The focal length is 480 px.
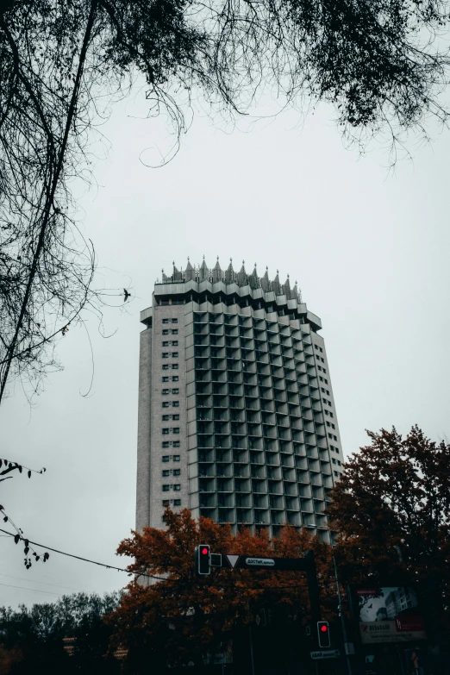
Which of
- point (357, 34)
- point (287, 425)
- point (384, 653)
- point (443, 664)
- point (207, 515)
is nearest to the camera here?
point (357, 34)

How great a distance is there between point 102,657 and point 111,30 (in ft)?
129

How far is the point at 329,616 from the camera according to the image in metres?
29.5

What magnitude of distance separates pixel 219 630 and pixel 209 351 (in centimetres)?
5275

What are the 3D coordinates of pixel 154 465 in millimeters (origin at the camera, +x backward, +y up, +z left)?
(-70375, -18789, 10347)

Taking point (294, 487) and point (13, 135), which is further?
point (294, 487)

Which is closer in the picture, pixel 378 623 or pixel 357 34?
pixel 357 34

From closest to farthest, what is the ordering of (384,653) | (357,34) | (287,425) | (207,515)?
(357,34) < (384,653) < (207,515) < (287,425)

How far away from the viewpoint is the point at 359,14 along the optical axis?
308cm

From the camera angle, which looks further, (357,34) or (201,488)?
(201,488)

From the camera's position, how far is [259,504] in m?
69.9

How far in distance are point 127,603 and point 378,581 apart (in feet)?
51.5

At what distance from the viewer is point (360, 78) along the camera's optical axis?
340 centimetres

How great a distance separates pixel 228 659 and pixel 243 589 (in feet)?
69.1

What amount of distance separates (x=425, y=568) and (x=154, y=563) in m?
16.4

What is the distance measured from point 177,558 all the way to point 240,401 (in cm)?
4755

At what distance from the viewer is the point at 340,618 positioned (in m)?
29.7

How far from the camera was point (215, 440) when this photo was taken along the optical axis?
72312 millimetres

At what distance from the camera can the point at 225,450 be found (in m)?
72.4

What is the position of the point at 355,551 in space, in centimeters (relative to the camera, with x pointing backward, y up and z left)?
(-2430, -1087, -664)

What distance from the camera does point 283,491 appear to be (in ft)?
236

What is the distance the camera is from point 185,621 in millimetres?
29328

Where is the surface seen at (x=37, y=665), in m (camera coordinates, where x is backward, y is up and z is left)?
(-33.53, -22.99, 13.16)
